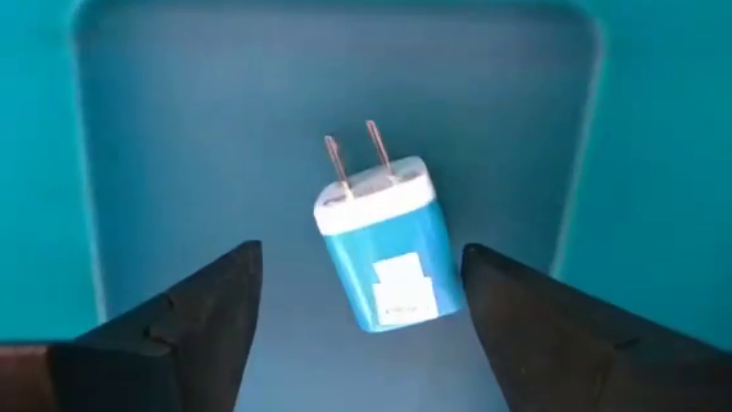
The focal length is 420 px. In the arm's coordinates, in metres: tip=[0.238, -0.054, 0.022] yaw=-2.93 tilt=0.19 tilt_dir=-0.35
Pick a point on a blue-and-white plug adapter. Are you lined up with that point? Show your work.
Blue-and-white plug adapter: at (382, 244)
Going straight down, the gripper lands at: (364, 258)
Error right in the image ≈ 0.005 m
Error up in the image ≈ 0.008 m
Image right, in the arm's axes = (cos(yaw), sin(yaw)) = (cos(-2.93), sin(-2.93)) = (-0.978, -0.210)
Image up, in the arm's axes = (-sin(yaw), cos(yaw)) = (0.210, -0.978)
Move = error right × image right + error up × image up = 0.005 × (-0.978, -0.210) + 0.008 × (0.210, -0.978) = (-0.003, -0.009) m
Target = tip + move = (0.238, -0.054) + (-0.003, -0.009) = (0.235, -0.063) m
Length of the move = √((-0.003)² + (-0.009)²) = 0.009 m
Lined up (within 0.02 m)? 0.009 < 0.02, so yes
